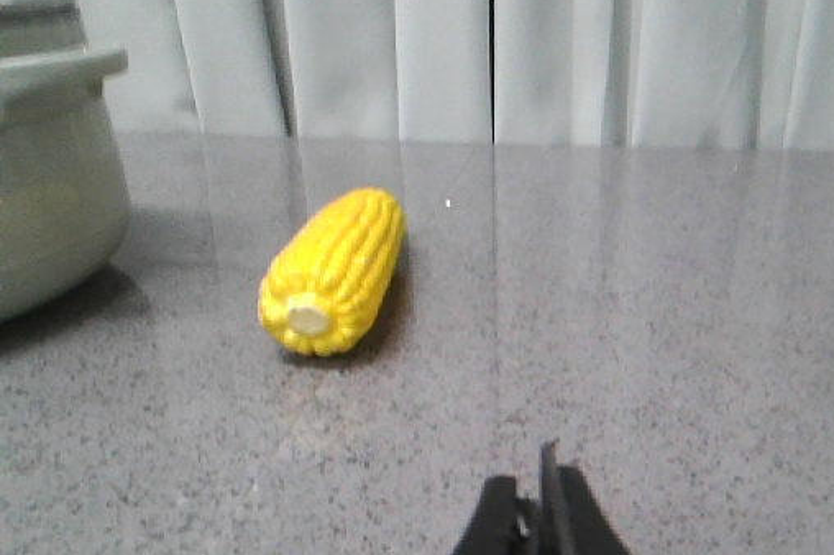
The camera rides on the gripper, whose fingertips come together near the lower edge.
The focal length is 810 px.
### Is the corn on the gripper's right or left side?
left

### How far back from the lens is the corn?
0.339 meters

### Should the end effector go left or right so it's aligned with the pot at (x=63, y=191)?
left

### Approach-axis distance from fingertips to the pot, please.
0.271 meters

